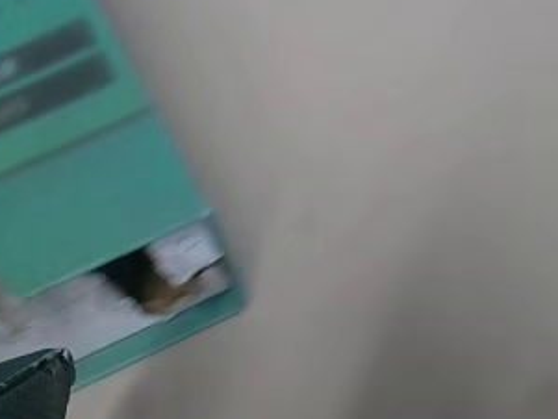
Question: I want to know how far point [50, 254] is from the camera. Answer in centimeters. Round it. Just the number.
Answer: 12

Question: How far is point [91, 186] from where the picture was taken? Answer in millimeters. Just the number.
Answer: 132

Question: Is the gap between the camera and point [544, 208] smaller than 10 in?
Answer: Yep.

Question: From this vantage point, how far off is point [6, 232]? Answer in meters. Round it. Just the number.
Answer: 0.13

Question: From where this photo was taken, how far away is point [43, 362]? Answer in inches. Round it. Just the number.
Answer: 4

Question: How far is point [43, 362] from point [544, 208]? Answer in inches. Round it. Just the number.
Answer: 4

